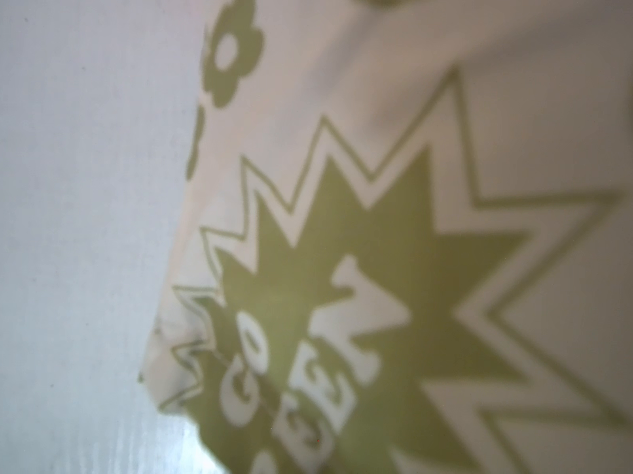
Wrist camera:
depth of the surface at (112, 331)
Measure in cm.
That's 11.3 cm.

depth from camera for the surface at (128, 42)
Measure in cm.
11.4 cm from the camera.

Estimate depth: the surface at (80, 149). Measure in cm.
11.6 cm, roughly.

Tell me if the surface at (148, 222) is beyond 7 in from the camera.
No.

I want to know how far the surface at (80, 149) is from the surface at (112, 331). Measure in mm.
Looks like 70 mm.

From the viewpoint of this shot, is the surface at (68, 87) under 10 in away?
Yes.

